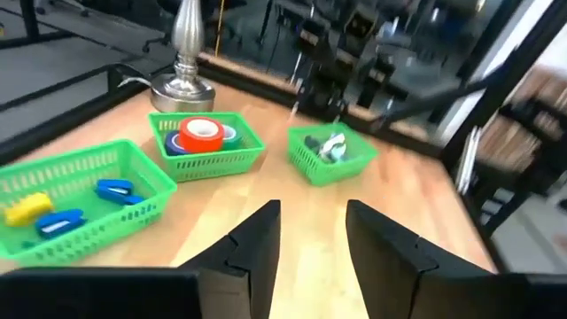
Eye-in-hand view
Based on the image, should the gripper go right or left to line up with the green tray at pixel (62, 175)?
left
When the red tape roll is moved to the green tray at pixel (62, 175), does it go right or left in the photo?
left
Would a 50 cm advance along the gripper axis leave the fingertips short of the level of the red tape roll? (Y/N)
N
